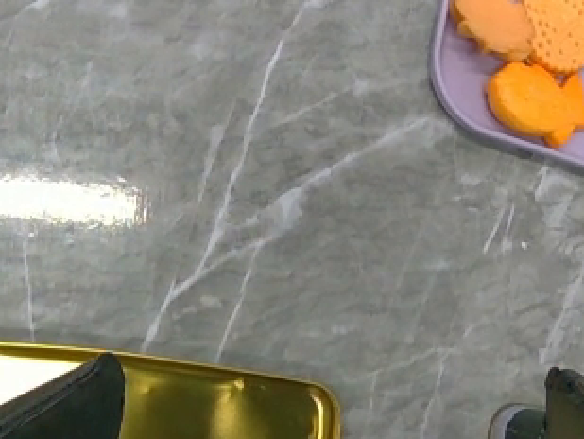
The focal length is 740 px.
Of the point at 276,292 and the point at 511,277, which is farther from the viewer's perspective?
the point at 511,277

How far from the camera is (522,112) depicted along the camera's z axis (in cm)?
34.7

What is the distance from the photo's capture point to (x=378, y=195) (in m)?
0.349

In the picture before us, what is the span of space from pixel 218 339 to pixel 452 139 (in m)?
0.148

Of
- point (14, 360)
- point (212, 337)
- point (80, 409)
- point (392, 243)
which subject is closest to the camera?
point (80, 409)

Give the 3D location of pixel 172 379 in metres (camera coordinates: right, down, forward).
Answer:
(-0.050, 0.068, 0.316)

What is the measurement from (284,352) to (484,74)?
0.166 metres

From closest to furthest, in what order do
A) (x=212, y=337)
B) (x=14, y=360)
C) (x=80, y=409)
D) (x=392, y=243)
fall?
1. (x=80, y=409)
2. (x=14, y=360)
3. (x=212, y=337)
4. (x=392, y=243)

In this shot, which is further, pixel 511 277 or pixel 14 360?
pixel 511 277

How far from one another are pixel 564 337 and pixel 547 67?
13.5cm

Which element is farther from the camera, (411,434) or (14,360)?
(411,434)

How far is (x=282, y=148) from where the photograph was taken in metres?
0.342

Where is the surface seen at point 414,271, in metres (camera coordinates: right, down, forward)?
(0.059, 0.025, 0.349)

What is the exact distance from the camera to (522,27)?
13.87 inches

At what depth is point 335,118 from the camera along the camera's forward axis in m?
0.349

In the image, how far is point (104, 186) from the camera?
32.4cm

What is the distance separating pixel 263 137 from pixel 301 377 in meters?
0.110

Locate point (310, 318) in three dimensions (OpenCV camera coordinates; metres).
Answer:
(0.009, 0.045, 0.336)

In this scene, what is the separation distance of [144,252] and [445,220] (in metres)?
0.141

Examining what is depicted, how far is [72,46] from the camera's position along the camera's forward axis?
32.8cm

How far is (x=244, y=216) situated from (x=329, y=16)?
0.337 feet

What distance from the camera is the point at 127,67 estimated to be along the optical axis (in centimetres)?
33.1

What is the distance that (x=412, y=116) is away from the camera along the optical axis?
0.358 meters
